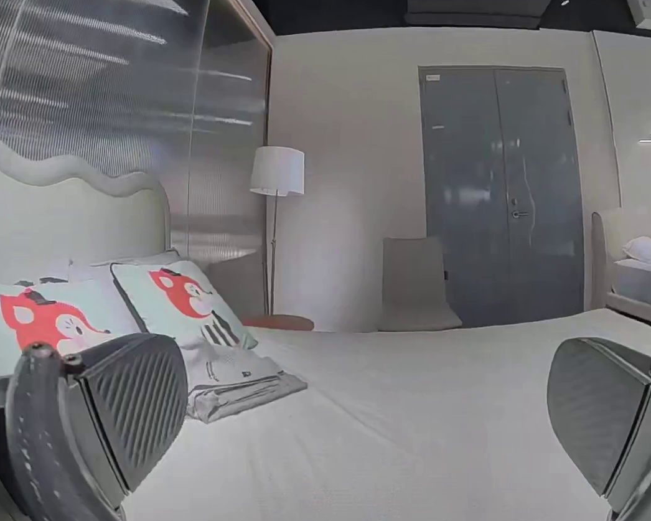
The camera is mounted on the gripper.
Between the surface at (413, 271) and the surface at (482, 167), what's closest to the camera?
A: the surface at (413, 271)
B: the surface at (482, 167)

A

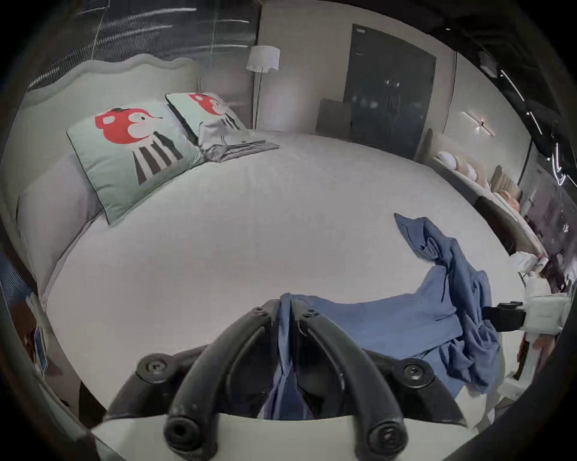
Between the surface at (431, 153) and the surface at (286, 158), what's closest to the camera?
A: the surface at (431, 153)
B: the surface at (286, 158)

B

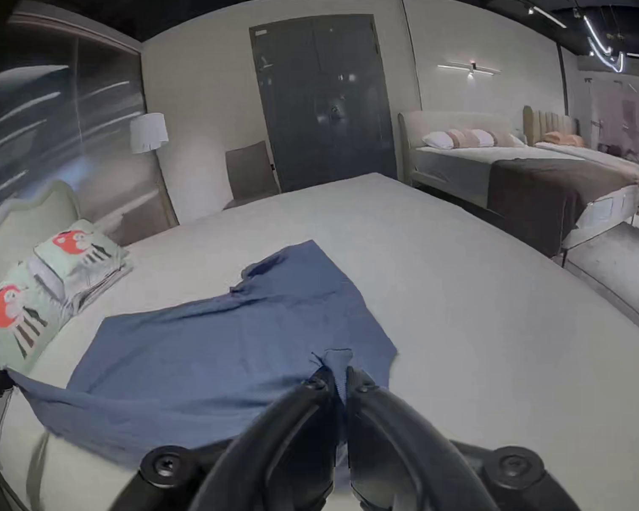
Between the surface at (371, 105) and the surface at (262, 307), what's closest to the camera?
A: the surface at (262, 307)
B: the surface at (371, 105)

A

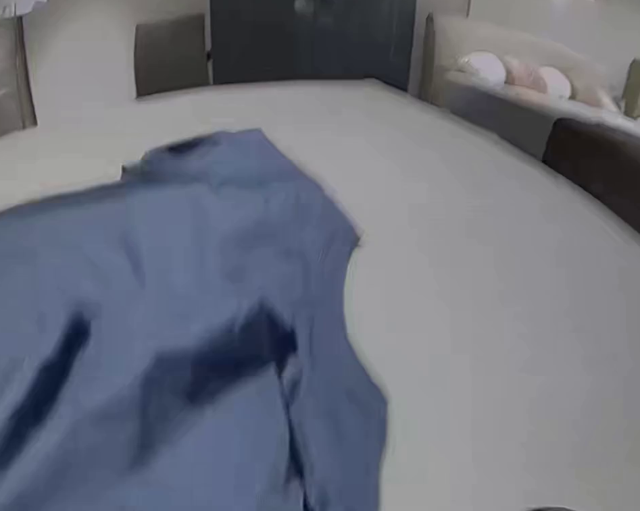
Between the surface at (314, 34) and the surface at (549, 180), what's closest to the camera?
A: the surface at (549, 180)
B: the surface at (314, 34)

A

